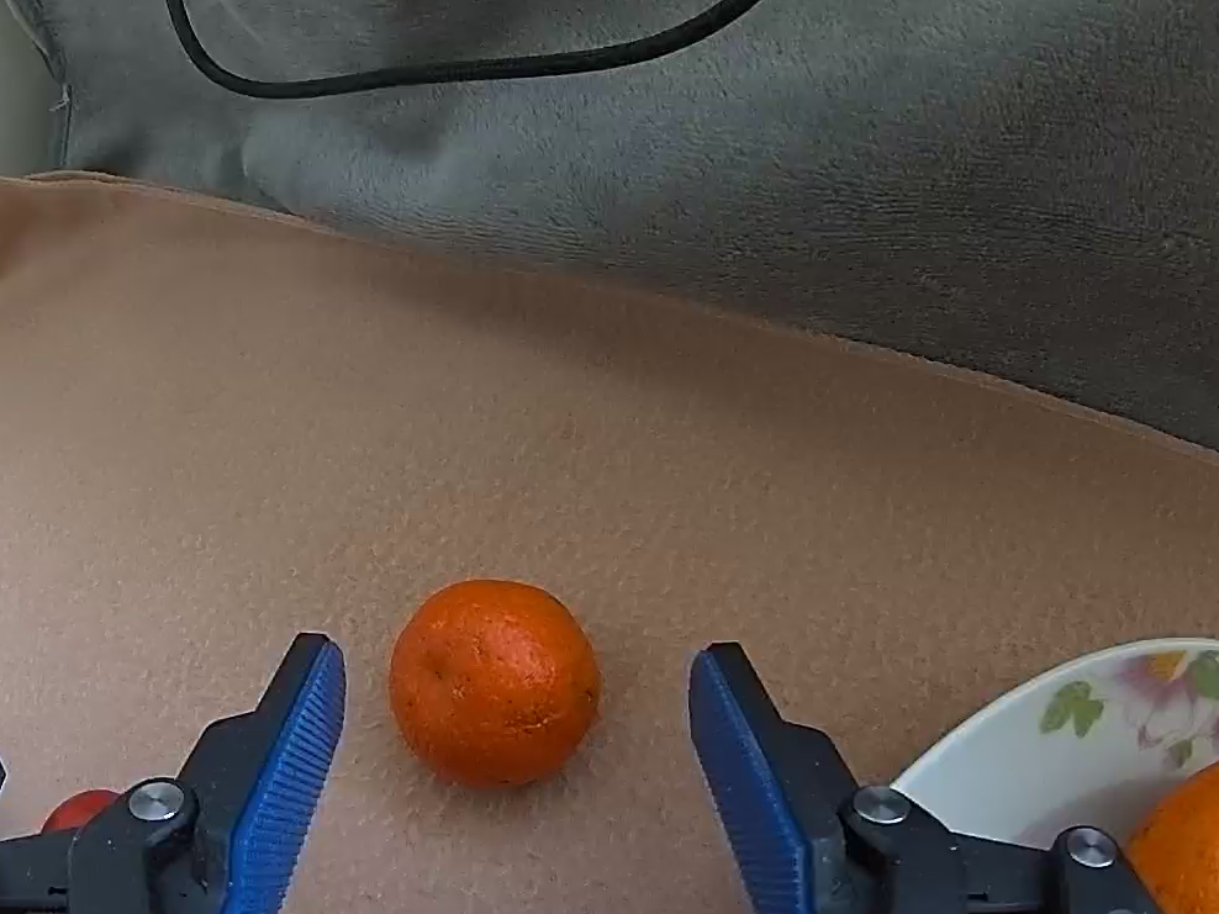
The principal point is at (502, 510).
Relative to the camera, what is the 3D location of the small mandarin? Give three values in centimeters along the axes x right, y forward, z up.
-0.2, 12.7, -3.7

